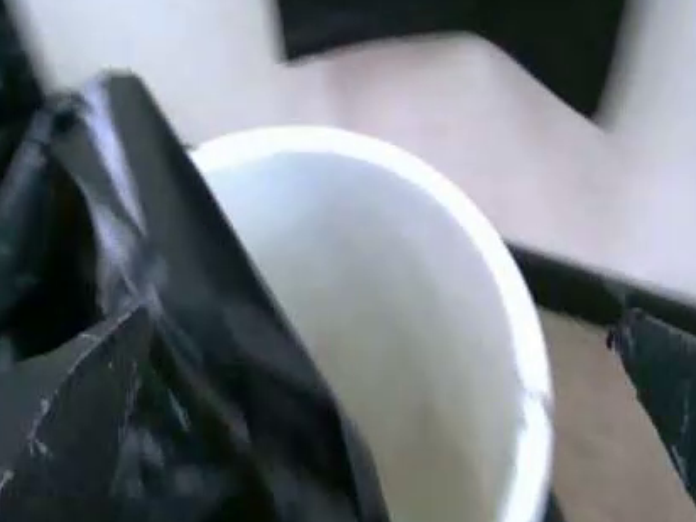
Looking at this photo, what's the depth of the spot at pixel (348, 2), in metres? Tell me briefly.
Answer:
0.459 metres from the camera.
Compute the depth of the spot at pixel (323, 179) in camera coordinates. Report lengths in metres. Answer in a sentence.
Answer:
Its depth is about 0.322 metres.
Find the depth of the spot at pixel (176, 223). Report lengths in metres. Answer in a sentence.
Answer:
It's about 0.178 metres away.
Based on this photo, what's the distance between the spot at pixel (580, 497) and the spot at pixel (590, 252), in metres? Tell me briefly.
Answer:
0.173 metres
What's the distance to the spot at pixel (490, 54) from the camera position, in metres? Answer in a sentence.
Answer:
It's about 0.484 metres away.
